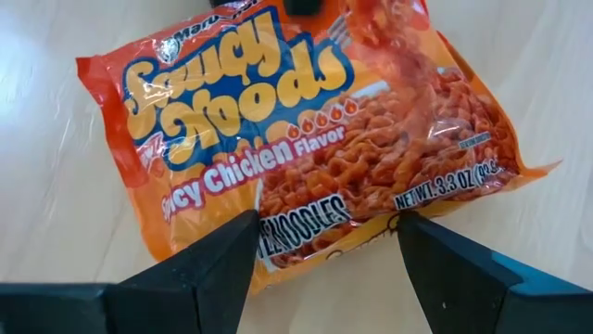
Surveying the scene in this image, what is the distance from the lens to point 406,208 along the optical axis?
0.099m

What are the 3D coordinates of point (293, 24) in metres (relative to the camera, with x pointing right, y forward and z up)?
(-0.002, 0.108, 0.052)

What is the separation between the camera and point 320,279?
12.4cm

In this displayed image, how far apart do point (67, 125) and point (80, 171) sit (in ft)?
0.086

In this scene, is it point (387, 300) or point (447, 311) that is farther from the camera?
point (387, 300)

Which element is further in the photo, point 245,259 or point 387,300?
point 387,300

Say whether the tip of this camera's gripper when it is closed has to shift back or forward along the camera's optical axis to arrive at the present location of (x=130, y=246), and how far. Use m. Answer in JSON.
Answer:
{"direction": "forward", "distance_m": 0.028}

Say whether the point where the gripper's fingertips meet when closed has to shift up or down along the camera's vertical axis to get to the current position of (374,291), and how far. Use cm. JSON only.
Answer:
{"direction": "down", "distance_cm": 3.0}

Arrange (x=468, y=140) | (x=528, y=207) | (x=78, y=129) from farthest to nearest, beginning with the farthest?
(x=78, y=129)
(x=528, y=207)
(x=468, y=140)

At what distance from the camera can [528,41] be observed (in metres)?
0.128

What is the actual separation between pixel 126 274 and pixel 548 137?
19.1cm

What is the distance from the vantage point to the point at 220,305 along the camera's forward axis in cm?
7.1

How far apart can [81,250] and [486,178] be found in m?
0.173

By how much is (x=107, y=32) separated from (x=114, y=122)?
0.075m

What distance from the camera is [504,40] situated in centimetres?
12.9

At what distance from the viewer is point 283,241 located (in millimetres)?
103

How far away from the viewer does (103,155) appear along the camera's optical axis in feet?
0.483

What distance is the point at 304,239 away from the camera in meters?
0.103

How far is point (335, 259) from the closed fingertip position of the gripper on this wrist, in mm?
24

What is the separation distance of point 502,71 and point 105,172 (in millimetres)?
188

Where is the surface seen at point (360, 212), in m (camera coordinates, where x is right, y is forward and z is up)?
(0.020, 0.099, -0.014)

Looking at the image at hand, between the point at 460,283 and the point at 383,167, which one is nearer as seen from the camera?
the point at 460,283

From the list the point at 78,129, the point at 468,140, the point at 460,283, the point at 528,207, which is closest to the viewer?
the point at 460,283

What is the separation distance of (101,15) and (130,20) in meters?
0.018

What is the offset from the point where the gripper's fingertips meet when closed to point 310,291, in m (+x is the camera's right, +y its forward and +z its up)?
(-0.005, 0.014, -0.031)

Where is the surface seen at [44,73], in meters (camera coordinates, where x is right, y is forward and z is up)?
(-0.138, 0.160, 0.052)

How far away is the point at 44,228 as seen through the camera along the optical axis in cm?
14.5
